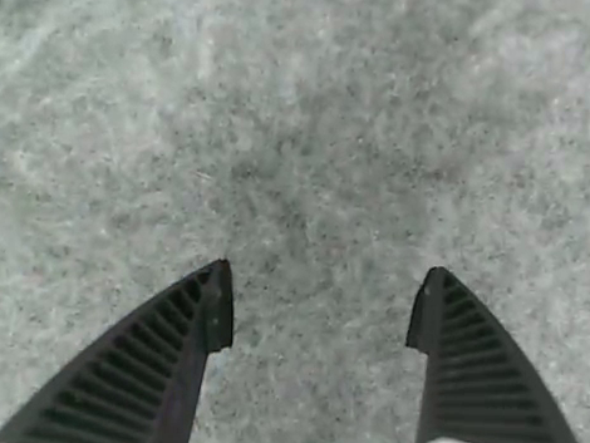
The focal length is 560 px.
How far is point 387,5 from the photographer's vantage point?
5.57 inches

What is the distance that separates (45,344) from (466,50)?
12.9cm

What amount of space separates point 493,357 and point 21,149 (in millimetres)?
114

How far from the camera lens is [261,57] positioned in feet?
0.457

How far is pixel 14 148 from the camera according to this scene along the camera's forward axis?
13.5 cm

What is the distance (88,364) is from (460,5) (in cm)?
12.0

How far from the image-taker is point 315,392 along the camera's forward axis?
14.8 cm

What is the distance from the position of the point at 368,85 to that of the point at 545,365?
0.087 metres

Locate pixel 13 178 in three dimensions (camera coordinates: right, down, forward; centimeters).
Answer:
(-6.9, -1.0, 13.6)

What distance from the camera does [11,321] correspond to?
0.455 feet

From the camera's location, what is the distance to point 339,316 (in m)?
0.147

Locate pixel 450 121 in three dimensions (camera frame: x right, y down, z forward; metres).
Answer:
(0.040, -0.026, 0.146)

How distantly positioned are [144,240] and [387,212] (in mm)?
62

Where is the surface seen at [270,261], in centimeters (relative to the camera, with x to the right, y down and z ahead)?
(-0.6, 1.0, 14.4)

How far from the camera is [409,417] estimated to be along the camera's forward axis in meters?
0.151

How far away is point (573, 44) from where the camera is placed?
147 mm

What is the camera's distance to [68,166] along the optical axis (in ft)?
0.449

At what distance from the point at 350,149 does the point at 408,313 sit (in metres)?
0.045
